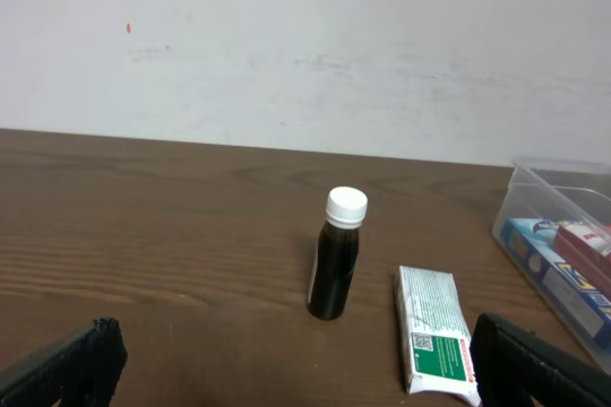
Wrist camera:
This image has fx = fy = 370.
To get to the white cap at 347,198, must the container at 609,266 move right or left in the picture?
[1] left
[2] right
1
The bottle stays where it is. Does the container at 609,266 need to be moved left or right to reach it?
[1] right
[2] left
2
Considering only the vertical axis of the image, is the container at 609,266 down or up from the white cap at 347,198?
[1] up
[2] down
2
